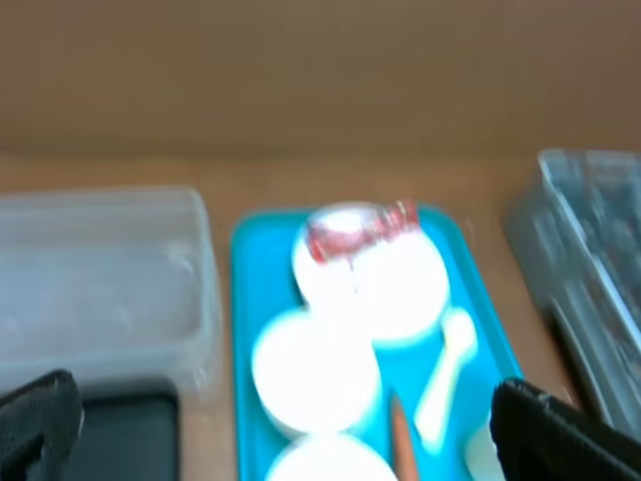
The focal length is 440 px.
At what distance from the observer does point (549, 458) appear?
8.0 centimetres

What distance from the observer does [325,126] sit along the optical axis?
63.2 centimetres

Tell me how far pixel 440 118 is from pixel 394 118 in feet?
0.222

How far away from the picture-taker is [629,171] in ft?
1.952

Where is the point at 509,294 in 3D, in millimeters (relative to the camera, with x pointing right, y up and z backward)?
(236, -68, -563)

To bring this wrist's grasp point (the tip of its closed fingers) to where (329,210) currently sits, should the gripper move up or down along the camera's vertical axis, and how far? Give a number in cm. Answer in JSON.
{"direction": "up", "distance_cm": 7.5}

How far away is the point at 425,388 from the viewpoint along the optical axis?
0.466 metres

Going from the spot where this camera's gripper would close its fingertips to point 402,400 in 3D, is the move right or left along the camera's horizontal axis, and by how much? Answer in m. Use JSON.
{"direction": "right", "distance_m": 0.092}

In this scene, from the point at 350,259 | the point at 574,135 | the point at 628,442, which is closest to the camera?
the point at 628,442

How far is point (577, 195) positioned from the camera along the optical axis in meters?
0.615

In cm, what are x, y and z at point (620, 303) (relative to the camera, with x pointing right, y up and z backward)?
(29.4, -6.2, -44.8)

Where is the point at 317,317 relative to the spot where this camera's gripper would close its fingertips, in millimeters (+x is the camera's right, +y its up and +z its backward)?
(4, -45, -353)

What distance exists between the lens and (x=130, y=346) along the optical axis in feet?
1.463

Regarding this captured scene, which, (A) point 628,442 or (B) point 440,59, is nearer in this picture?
(A) point 628,442

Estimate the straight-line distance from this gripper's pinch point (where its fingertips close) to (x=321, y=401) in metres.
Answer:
0.344

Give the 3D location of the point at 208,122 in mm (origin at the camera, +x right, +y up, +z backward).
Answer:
(-159, 168, -605)

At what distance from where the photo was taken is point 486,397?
0.470m

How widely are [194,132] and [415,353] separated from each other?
16.61 inches

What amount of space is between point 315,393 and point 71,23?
497 millimetres

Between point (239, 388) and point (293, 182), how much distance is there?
1.032 feet

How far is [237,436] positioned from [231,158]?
40.1 cm

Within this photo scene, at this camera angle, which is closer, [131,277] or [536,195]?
[131,277]

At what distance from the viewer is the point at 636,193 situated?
2.041 feet

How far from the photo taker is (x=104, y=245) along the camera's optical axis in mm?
501

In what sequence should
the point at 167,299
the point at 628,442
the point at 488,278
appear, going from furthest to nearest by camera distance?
the point at 488,278 > the point at 167,299 > the point at 628,442

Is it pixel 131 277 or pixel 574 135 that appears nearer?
pixel 131 277

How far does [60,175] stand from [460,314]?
1.863ft
